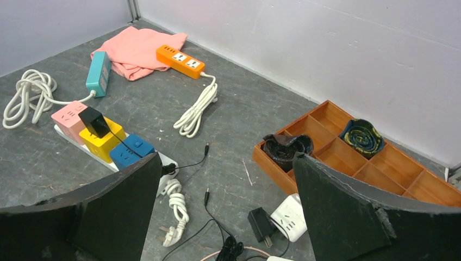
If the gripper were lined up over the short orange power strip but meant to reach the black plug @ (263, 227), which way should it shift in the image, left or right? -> Right.
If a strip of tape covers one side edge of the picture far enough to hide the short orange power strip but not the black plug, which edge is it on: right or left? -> Left.
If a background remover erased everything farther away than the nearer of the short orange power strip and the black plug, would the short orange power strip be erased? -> Yes.
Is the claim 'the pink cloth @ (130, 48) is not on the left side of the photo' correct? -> No.
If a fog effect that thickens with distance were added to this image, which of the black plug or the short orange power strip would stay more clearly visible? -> The black plug.
